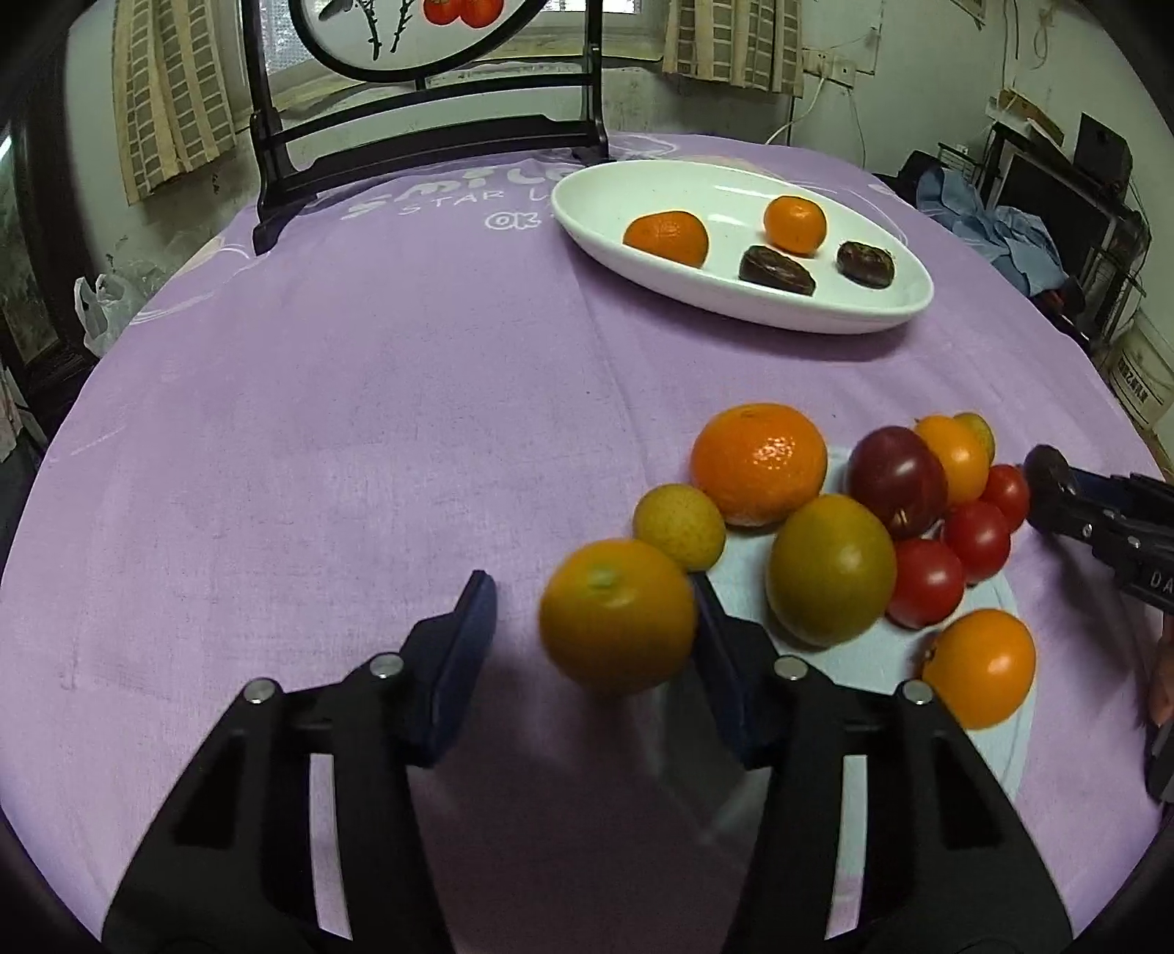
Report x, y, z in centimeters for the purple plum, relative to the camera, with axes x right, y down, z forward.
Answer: (9.5, 0.4, 11.5)
